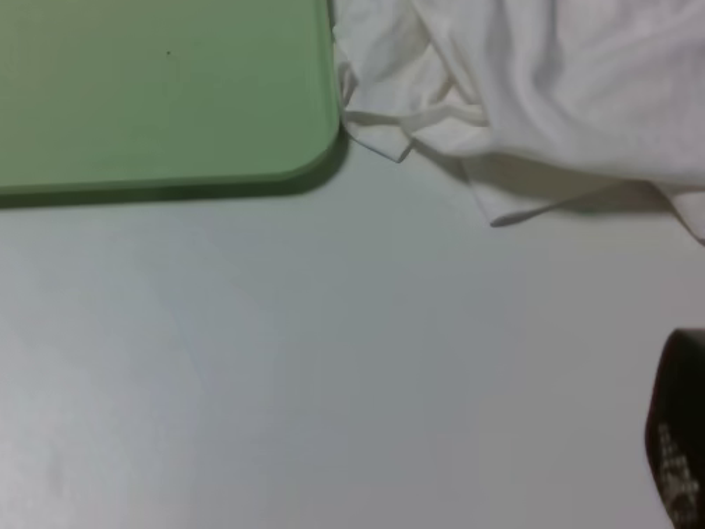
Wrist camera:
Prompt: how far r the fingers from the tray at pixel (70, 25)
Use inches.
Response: That's about 12.8 inches.

